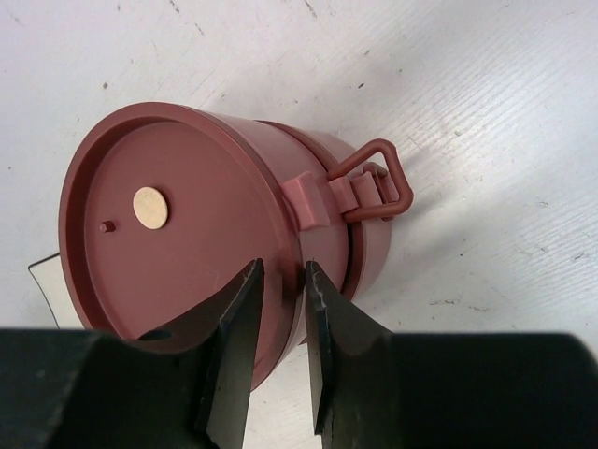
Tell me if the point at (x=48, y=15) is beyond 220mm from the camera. yes
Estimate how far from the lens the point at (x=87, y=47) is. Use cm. Its depth is about 37.1cm.
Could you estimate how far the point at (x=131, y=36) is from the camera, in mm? About 343mm from the camera.
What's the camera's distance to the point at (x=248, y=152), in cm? About 14.3cm from the camera.
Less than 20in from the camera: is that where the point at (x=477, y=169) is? yes
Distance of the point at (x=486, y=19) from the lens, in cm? It's 21.8cm away.
